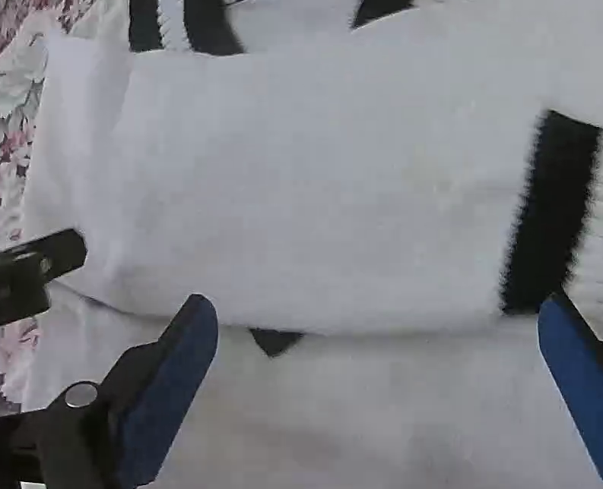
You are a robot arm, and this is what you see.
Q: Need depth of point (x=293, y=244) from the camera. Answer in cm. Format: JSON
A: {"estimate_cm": 18.0}
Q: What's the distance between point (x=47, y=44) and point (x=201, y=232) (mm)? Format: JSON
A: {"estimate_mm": 233}
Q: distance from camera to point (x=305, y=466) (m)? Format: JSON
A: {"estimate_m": 0.159}
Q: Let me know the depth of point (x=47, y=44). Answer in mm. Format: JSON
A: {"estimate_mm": 298}
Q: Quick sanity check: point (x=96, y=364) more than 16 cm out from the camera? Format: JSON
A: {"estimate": true}
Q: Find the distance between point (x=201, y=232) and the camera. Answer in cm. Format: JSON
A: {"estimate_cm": 20.1}
